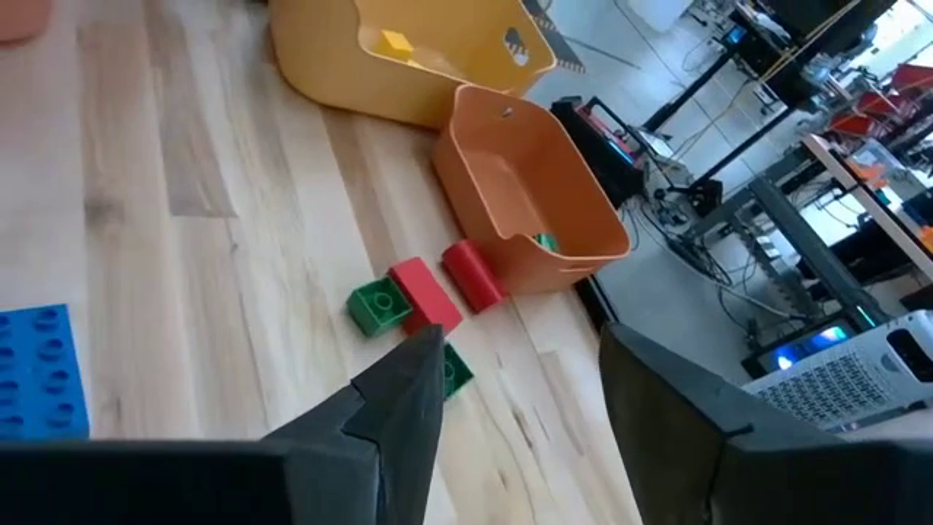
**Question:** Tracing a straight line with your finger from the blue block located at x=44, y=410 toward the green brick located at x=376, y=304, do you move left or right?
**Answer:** right

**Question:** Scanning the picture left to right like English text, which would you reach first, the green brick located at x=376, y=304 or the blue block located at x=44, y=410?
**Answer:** the blue block

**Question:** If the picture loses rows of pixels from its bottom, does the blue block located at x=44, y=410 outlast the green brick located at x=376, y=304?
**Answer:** no

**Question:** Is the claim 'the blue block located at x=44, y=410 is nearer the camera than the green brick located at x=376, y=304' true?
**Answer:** yes

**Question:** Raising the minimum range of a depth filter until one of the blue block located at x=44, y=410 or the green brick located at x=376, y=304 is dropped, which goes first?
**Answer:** the blue block

